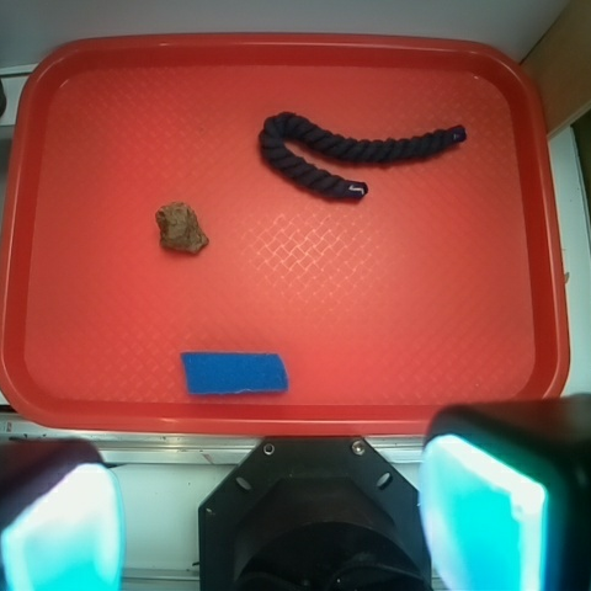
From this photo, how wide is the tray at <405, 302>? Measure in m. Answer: Approx. 0.400 m.
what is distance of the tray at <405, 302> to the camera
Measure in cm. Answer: Approx. 29.1 cm.
